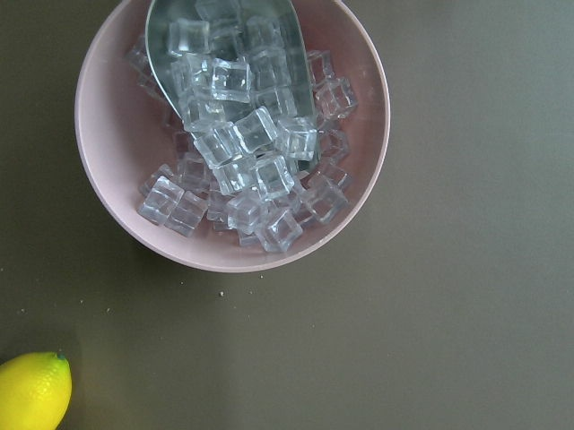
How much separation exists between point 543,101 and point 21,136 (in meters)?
0.449

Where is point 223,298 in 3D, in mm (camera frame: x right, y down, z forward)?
(-55, 73, 356)

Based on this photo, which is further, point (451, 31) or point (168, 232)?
point (451, 31)

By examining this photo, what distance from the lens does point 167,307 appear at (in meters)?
0.355

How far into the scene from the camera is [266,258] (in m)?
0.274

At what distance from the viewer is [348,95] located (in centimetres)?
30.3

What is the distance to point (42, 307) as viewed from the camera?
0.353 metres

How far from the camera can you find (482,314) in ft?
1.183

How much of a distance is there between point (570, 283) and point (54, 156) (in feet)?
1.512

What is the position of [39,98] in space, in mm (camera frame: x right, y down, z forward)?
(-211, -98, 351)

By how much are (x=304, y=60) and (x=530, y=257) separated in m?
0.264

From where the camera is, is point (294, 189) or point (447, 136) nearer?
point (294, 189)

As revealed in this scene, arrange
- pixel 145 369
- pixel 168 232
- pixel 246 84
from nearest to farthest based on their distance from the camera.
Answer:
1. pixel 246 84
2. pixel 168 232
3. pixel 145 369

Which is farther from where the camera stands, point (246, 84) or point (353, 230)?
point (353, 230)

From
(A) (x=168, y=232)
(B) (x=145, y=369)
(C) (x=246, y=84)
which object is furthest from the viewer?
(B) (x=145, y=369)

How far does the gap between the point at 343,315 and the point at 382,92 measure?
0.191m

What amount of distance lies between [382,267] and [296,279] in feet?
0.247

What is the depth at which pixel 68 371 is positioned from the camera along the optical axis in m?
0.334

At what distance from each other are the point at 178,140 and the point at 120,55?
73 mm

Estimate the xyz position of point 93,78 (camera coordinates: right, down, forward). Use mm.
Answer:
(-124, -87, 264)

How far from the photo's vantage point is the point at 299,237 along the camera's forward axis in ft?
0.943

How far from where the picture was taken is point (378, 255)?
1.174 ft

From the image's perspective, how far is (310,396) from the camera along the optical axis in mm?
359
